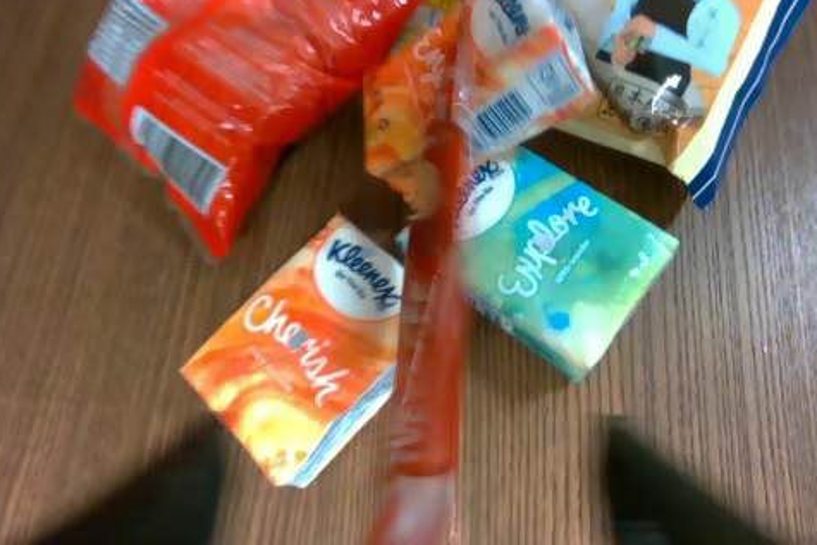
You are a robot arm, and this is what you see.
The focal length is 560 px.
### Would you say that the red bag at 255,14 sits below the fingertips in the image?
no

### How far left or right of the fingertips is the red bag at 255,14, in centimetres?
left 5.7 cm

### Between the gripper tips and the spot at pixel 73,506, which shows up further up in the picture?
the gripper tips

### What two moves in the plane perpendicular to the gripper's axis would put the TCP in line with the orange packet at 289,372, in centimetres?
left 3.8 cm and down 4.0 cm

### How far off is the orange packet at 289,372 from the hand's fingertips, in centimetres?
8.8 cm

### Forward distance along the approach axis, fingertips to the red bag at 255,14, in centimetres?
14.1 cm

